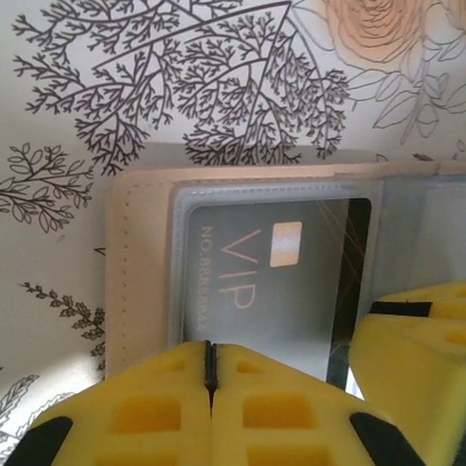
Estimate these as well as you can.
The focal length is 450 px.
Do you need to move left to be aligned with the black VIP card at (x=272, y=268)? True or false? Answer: false
